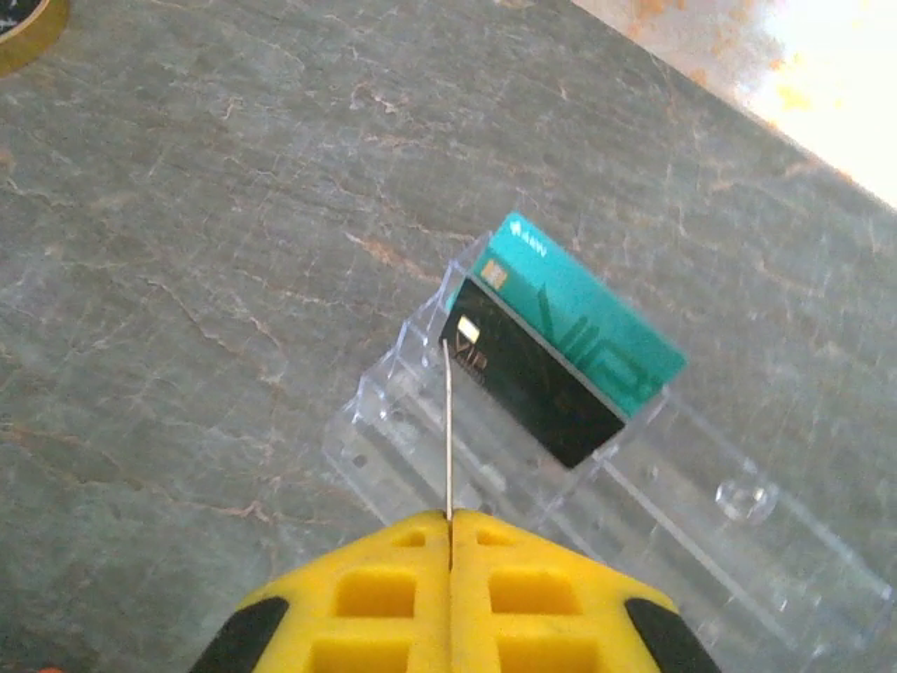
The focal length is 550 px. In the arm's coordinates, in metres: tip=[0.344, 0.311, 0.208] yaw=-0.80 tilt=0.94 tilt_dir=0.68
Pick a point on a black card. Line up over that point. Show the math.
Black card: at (494, 347)
Where the gripper would land: (405, 589)
Offset right in the picture ≈ 0.031 m
Offset up in the picture ≈ 0.092 m
Picture right, in the arm's axes = (cos(yaw), sin(yaw)) = (cos(-0.80), sin(-0.80)) = (0.697, -0.717)
Picture up, in the arm's axes = (-sin(yaw), cos(yaw)) = (0.717, 0.697)
Move = offset right · picture right + offset up · picture up = 0.031 · (0.697, -0.717) + 0.092 · (0.717, 0.697) = (0.088, 0.042) m
Target = tip + move = (0.344, 0.311) + (0.088, 0.042) = (0.432, 0.353) m
Distance to move = √(0.088² + 0.042²) = 0.098 m
Lined up before the move (within 0.02 m)? 0.098 ≥ 0.02, so no
